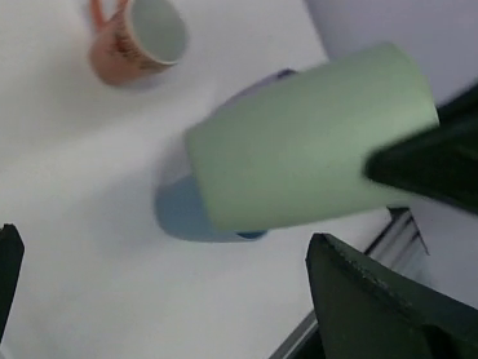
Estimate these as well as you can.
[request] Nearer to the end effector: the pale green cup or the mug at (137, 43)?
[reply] Of the mug at (137, 43) and the pale green cup, the one the claw is nearest to is the pale green cup.
